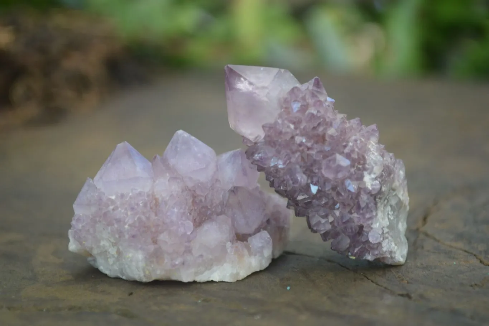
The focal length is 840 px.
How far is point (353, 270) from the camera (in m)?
0.245
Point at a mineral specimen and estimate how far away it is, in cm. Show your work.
Position in the image: (178, 215)
Endpoints: (74, 211), (289, 219)
Apparent span = sqrt((289 - 74)^2 + (219 - 211)^2) = 215 px
Real span ≈ 6.2 cm
Depth = focal length * real span / apparent span = 840 * 6.2 / 215 = 24.2 cm
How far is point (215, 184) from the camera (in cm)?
24.9
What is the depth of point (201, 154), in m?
0.247
